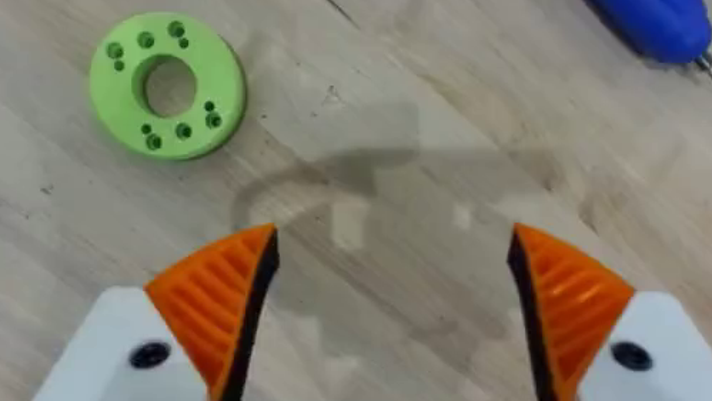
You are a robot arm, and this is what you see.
(1) Say the depth of the point at (52,278). Answer in a sentence.
Solution: The point at (52,278) lies at roughly 13.8 inches from the camera.
(2) distance from camera to the screwdriver near (635,3)? Answer in a sentence.
Solution: In camera coordinates, the screwdriver near (635,3) has a depth of 12.7 inches.
(3) For this image, determine the depth of the point at (541,9). Answer in a sentence.
Solution: Measured from the camera, the point at (541,9) is 13.9 inches away.
(4) If you measured straight from the point at (457,119) to the screwdriver near (635,3) with a ruler, what would you get? Answer in a sentence.
Solution: Measured in 3D, the distance from the point at (457,119) to the screwdriver near (635,3) is 5.1 inches.
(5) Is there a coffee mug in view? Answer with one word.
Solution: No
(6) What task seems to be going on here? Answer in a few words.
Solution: Possibly picking up tabletop items
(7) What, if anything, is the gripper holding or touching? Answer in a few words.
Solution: Nothing, the jaws are empty
